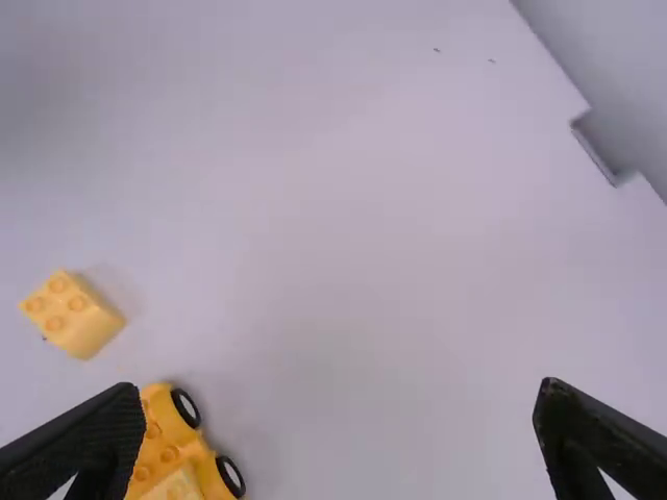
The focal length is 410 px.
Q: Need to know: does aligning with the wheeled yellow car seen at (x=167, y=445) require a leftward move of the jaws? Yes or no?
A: yes
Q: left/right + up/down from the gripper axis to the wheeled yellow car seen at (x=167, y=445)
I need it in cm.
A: left: 9.3 cm, down: 12.0 cm
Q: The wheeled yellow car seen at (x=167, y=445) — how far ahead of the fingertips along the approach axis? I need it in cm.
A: 8.5 cm
